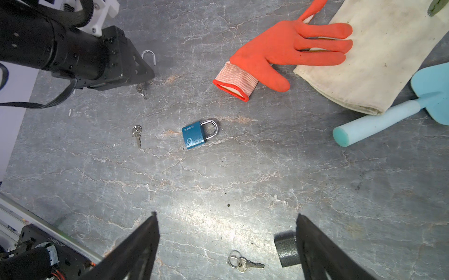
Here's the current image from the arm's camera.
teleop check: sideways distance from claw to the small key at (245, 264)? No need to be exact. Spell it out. twenty-nine millimetres to the right
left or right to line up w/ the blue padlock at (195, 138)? left
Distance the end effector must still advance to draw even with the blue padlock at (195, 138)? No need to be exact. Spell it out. one hundred seventy-two millimetres
